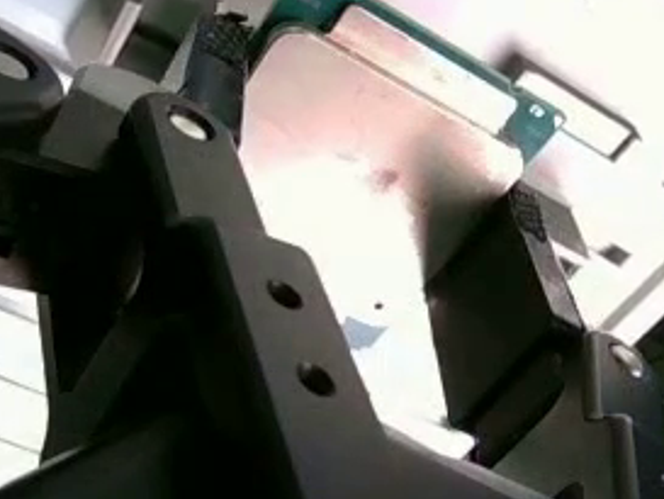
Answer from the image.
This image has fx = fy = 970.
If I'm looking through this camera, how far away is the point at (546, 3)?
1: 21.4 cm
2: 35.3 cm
2
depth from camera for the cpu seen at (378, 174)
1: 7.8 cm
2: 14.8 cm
2
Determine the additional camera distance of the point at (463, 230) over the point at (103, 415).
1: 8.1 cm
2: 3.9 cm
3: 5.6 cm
3
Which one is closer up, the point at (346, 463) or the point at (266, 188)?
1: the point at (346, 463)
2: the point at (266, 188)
1
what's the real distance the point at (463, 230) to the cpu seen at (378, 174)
1.8 cm.
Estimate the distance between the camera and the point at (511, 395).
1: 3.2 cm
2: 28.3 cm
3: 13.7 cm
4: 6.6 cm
3
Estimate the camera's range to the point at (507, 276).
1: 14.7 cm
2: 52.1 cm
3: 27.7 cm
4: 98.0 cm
1
